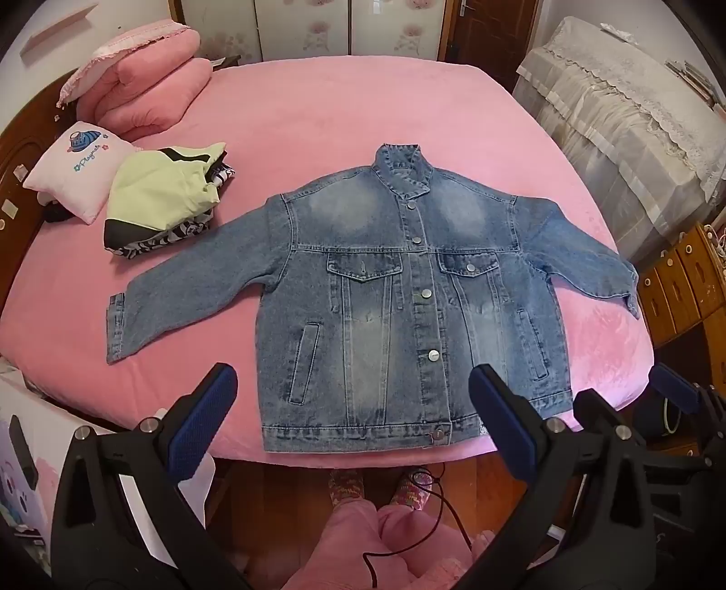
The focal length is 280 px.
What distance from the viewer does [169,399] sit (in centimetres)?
43.9

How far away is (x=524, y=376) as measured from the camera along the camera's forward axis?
458mm

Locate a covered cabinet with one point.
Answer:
(635, 118)

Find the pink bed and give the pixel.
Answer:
(340,118)

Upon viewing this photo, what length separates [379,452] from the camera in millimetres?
421

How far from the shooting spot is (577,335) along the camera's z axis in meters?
0.49

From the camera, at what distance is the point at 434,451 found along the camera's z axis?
0.42 metres

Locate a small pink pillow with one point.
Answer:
(77, 168)

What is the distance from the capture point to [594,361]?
1.488 ft

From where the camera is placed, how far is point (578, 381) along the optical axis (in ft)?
1.45

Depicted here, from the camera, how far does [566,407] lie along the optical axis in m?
0.42

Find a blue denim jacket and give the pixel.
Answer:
(385,295)
